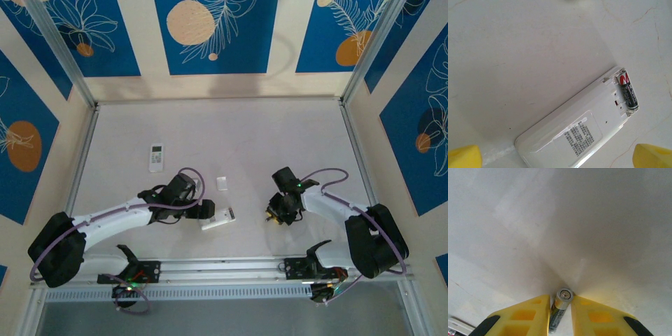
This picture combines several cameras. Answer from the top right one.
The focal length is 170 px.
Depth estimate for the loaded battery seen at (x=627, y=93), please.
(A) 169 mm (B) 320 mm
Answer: A
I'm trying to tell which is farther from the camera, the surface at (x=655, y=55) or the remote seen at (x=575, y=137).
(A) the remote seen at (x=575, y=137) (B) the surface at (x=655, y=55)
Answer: B
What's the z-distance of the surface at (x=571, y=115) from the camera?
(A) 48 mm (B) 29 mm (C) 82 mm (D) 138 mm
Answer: D
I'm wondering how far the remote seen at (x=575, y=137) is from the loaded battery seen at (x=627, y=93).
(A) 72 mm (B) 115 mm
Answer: A
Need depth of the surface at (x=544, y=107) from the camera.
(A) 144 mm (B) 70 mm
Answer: A
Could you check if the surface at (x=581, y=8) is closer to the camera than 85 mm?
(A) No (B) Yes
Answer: A
